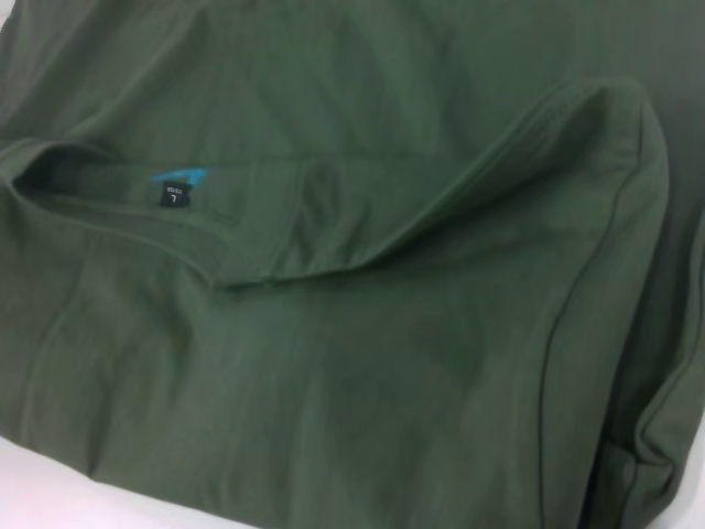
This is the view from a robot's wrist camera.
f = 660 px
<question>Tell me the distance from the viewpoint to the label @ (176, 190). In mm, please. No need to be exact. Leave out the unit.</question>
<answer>359</answer>
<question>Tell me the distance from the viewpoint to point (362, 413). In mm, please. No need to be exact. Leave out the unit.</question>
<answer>259</answer>
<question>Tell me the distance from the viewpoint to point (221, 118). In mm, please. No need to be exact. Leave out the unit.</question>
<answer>366</answer>
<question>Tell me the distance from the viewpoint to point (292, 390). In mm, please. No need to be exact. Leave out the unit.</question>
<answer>278</answer>
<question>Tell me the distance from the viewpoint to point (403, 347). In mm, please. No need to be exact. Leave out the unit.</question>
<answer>262</answer>
